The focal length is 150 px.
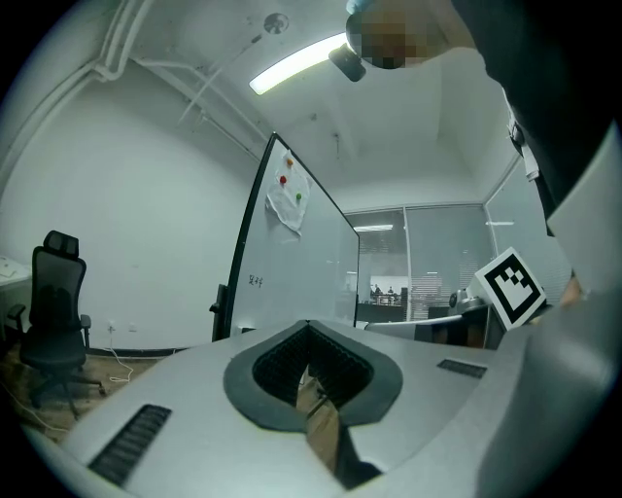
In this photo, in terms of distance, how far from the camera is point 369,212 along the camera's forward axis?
7.029 feet

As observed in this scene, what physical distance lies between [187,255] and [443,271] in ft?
10.209

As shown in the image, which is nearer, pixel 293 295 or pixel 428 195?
pixel 293 295

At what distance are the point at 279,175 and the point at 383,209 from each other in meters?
2.055

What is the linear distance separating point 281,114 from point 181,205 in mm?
1947

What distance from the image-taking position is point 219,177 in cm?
176.2

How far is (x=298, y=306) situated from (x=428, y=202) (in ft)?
7.590

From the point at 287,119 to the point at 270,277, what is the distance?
2593 millimetres

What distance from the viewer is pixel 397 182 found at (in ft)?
6.774

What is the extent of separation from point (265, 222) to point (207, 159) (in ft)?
6.927

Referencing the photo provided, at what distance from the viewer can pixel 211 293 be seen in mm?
1621

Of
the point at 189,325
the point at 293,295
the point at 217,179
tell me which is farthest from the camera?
the point at 217,179

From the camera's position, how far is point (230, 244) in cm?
190.3

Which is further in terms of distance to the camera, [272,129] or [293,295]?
[272,129]

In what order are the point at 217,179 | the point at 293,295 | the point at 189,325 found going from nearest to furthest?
the point at 293,295 → the point at 189,325 → the point at 217,179

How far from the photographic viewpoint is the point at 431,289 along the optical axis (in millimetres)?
1453

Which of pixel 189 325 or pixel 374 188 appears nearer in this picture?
pixel 189 325

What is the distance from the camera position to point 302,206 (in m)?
0.532

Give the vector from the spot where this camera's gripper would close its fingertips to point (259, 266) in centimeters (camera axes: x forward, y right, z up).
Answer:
(25.1, -13.3, 0.8)

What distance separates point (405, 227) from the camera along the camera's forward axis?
1.799 meters

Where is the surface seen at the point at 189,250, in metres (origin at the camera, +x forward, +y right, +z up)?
(1.442, -1.393, -0.016)

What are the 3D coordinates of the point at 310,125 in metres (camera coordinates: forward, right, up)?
(1.945, 0.042, 1.983)

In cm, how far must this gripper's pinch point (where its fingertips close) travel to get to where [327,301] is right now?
59.8

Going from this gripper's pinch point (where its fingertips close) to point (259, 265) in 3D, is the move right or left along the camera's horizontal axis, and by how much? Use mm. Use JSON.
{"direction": "left", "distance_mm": 133}

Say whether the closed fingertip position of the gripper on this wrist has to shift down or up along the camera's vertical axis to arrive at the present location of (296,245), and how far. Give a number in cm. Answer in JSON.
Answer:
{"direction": "up", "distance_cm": 6.5}

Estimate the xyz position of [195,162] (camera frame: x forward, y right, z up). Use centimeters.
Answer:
(147.2, -146.4, 112.9)

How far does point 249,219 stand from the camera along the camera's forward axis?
1.161 ft
